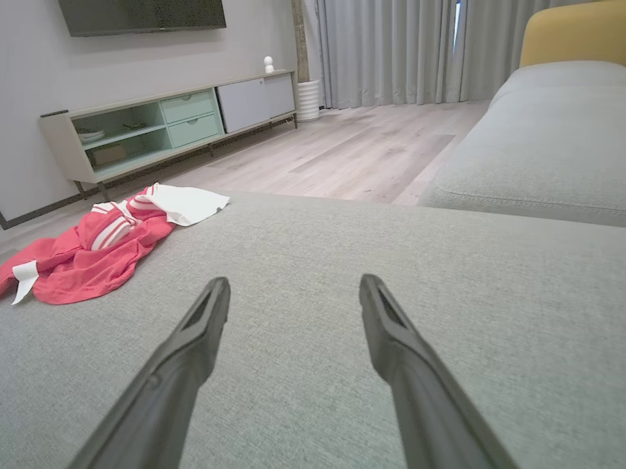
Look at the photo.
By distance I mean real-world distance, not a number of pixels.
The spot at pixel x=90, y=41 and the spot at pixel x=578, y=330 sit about 256.2 cm from each other.
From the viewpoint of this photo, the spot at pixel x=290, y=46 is 337.8 cm away.
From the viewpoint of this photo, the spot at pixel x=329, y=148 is 233.7 cm away.
